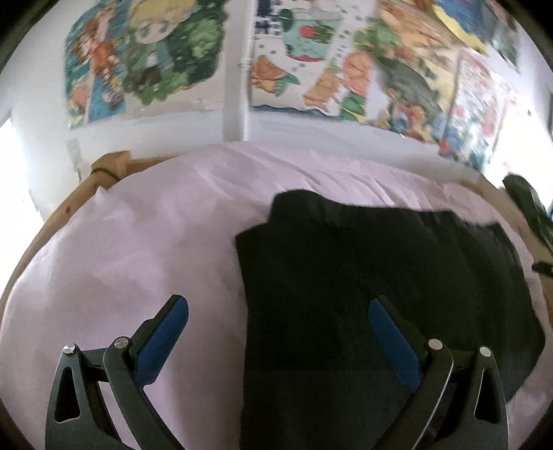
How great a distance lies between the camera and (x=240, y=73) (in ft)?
1.161

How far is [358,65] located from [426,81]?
7.62 inches

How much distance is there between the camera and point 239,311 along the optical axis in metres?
0.171

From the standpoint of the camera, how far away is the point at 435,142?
451mm

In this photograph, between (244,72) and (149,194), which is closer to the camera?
(149,194)

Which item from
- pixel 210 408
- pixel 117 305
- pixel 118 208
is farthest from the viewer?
pixel 118 208

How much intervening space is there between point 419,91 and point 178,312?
61.7 centimetres

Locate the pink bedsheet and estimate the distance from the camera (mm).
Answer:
[135, 243], 180 mm

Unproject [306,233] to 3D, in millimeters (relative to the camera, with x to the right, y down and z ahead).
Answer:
(29, 9, 211)

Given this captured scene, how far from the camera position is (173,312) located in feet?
0.295

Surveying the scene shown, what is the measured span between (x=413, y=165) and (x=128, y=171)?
2.437 feet

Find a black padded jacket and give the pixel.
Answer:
(363, 271)

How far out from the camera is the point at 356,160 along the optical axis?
433 millimetres

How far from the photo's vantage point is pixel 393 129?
17.40 inches

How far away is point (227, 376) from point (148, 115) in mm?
520

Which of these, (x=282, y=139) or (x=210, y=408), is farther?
(x=282, y=139)

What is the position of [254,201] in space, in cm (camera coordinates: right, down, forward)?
(-2.7, -2.8, 25.9)

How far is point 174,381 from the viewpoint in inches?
4.19

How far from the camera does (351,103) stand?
0.404 metres
